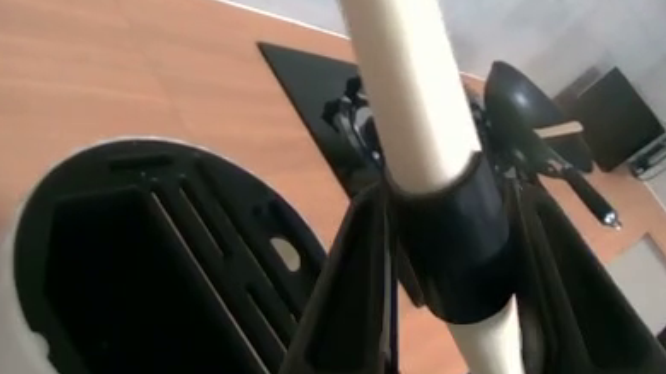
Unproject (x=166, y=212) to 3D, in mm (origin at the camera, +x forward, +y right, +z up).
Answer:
(243, -68, -11)

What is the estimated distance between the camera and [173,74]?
668 millimetres

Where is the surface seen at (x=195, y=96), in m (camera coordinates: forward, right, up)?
(0.677, -0.155, 0.103)

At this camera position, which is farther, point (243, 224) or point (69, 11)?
point (69, 11)

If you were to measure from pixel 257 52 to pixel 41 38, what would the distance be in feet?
0.986

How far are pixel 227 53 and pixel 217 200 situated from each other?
1.776ft

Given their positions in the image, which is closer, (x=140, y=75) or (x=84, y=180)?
(x=84, y=180)

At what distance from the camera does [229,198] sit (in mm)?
263

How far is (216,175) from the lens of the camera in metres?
0.266

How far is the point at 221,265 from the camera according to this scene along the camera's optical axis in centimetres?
24.0

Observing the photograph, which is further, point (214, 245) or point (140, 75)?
point (140, 75)

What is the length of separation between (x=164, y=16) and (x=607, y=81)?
1275mm

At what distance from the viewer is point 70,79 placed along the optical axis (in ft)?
1.832

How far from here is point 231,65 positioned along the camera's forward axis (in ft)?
2.488

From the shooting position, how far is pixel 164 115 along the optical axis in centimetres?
62.0

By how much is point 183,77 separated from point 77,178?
475 mm

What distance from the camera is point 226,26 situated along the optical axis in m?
0.789
